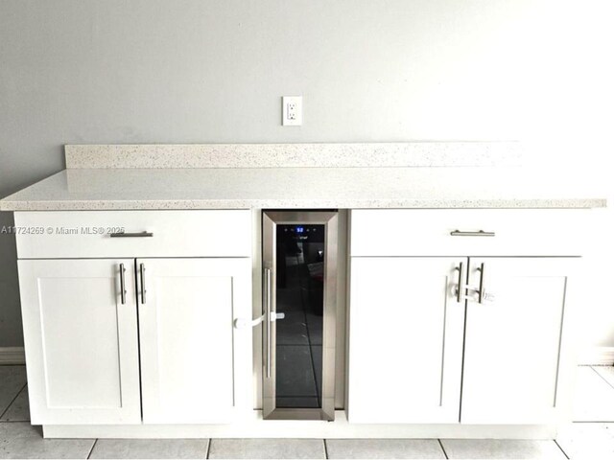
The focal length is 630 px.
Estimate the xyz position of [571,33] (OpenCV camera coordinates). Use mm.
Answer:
(945, -705, 2248)

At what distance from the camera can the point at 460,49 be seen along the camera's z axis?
226cm

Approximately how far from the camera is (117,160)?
7.54 feet

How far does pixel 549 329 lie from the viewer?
1.87m

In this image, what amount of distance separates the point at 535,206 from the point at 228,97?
1.14 m

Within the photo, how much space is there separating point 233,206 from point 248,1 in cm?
86

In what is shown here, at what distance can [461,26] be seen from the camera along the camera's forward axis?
7.35 feet

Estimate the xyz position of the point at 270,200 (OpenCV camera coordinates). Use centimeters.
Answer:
(-10, -8, 175)

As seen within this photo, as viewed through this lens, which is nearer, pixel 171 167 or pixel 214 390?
pixel 214 390

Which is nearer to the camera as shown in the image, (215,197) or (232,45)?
(215,197)

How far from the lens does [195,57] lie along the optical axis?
2246 millimetres

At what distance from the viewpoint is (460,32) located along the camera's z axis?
2.25 metres

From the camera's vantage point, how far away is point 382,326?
1.86 meters

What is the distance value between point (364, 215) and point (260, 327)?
0.48m

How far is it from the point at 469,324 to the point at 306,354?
496 mm

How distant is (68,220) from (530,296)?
52.8 inches

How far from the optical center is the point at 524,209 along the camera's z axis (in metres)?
1.78

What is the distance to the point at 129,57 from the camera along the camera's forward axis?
7.36ft

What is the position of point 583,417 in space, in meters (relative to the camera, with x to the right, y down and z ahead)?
(0.95, 0.65, 2.16)

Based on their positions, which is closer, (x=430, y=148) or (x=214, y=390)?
(x=214, y=390)

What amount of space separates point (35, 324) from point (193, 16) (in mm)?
1164
